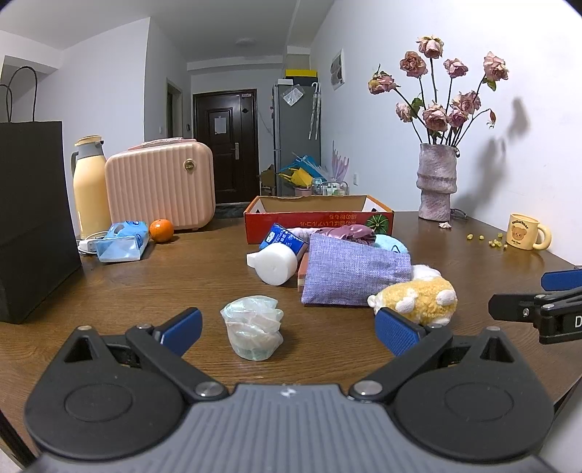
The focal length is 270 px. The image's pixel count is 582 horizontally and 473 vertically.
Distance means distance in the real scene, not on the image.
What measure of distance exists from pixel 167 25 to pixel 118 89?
3.554 ft

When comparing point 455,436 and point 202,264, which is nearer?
point 455,436

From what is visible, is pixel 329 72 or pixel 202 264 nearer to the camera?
pixel 202 264

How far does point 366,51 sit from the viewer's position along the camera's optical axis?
5.089 ft

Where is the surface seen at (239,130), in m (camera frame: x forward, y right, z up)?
(4.666, -0.924, 2.072)

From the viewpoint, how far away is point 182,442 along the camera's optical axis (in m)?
0.039

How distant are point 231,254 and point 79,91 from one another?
3.365 meters

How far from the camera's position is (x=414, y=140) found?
1.224 metres

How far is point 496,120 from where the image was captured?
2.106 ft

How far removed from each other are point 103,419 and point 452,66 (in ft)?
2.669

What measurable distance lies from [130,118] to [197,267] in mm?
2806

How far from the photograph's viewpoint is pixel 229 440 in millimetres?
42

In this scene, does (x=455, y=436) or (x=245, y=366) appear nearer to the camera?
(x=455, y=436)

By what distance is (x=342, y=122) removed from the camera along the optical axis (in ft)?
7.595

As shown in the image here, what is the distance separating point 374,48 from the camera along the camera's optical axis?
141.6cm

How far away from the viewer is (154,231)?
0.612 m

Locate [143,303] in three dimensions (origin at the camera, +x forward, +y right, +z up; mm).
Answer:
(362, -221, -91)
